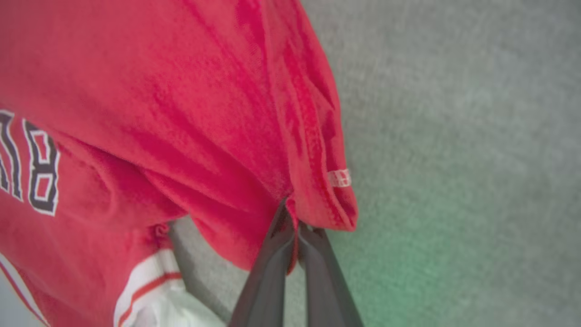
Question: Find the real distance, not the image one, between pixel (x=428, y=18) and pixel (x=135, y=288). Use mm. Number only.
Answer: 158

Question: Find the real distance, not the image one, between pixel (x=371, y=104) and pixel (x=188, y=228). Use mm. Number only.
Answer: 101

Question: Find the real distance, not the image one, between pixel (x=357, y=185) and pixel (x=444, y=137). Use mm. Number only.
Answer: 36

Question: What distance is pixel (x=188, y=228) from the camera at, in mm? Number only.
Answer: 109

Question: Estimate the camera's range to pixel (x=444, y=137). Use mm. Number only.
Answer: 82

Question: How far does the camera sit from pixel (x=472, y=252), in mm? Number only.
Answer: 86

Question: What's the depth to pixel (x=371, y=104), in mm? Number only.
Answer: 84

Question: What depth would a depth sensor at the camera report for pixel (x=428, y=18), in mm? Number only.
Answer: 78

